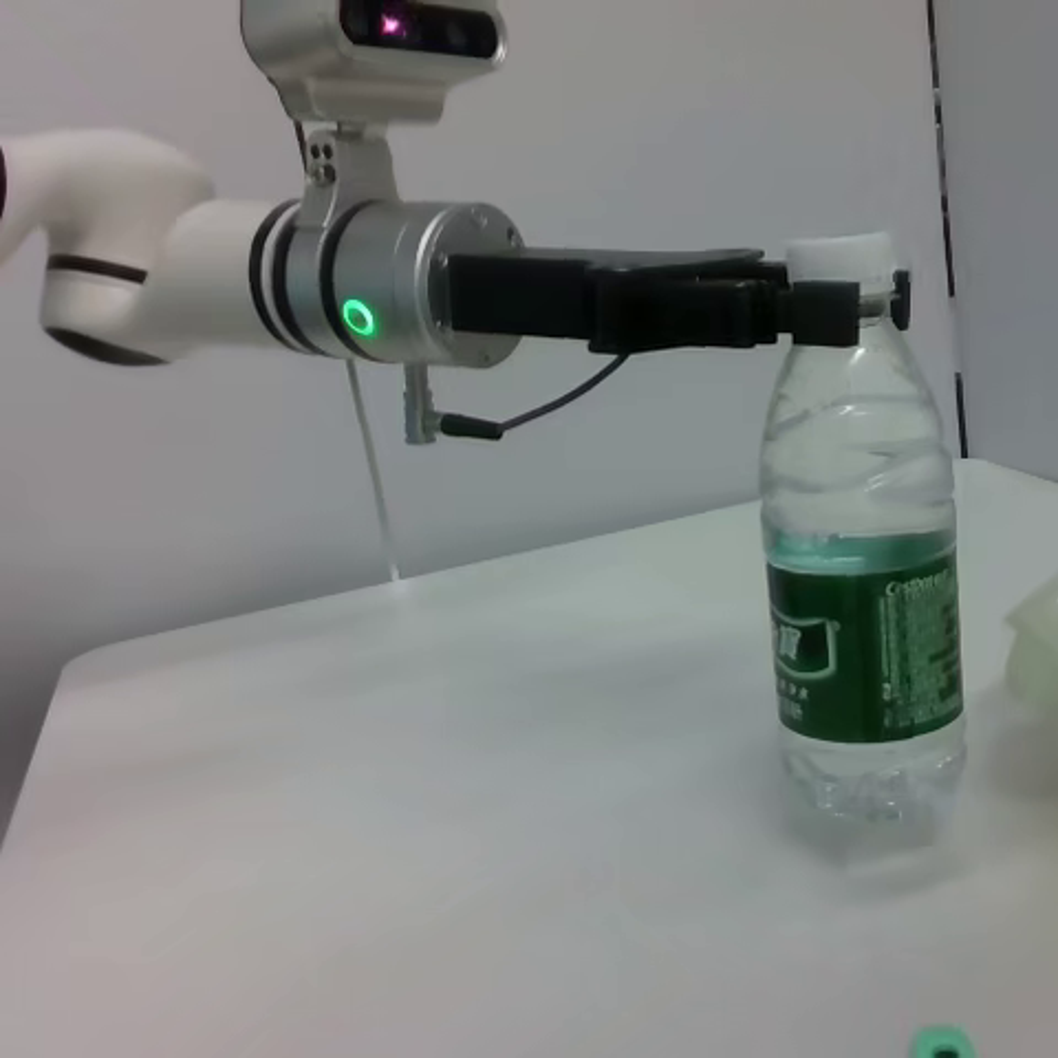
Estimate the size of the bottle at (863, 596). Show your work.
Actual size ≈ 18.3 cm
Edge pixels: (844, 238), (875, 821)
Apparent size = √((875 − 844)² + (821 − 238)²) = 584 px
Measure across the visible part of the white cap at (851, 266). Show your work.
Actual size ≈ 3.2 cm
Edge pixels: (790, 272), (897, 262)
Apparent size = √((897 − 790)² + (272 − 262)²) = 107 px
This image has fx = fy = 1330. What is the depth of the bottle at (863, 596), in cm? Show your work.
Depth = focal length × actual size ÷ apparent size = 1330 × 18.3 ÷ 584 = 41.7 cm
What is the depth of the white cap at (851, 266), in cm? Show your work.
Depth = focal length × actual size ÷ apparent size = 1330 × 3.2 ÷ 107 = 39.8 cm
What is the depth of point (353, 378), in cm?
82.2
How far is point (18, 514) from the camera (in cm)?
78.0
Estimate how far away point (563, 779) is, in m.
0.529
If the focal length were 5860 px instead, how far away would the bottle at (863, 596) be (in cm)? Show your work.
Depth = focal length × actual size ÷ apparent size = 5860 × 18.3 ÷ 584 = 183.6 cm
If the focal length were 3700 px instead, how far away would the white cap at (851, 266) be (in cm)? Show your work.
Depth = focal length × actual size ÷ apparent size = 3700 × 3.2 ÷ 107 = 110.7 cm
